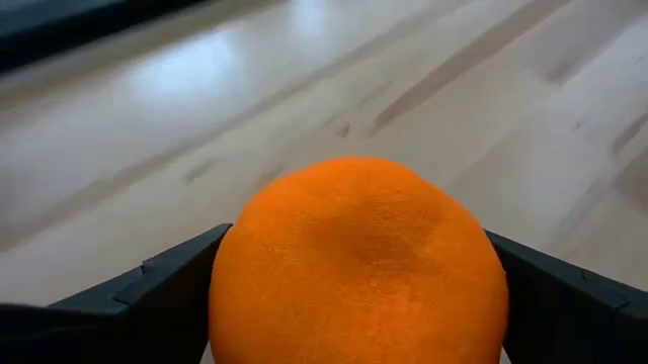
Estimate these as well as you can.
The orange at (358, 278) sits 1.6 inches from the gripper's fingertips.
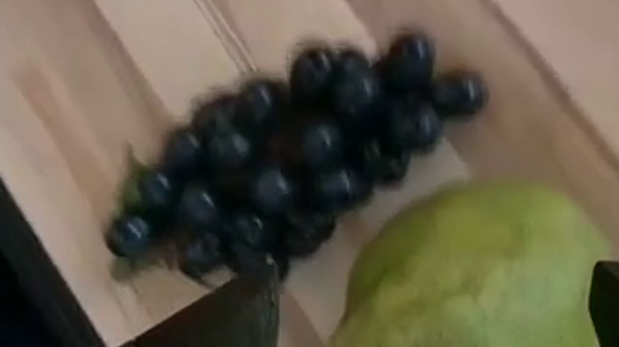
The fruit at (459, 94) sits 3.6 inches from the gripper's fingertips.
